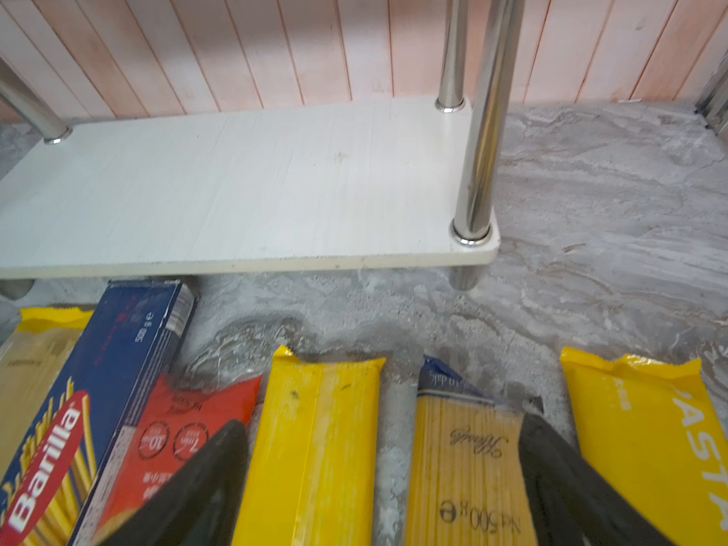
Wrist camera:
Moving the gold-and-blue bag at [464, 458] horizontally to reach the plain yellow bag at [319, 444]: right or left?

left

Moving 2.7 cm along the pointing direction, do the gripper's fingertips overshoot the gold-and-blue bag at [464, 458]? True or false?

false

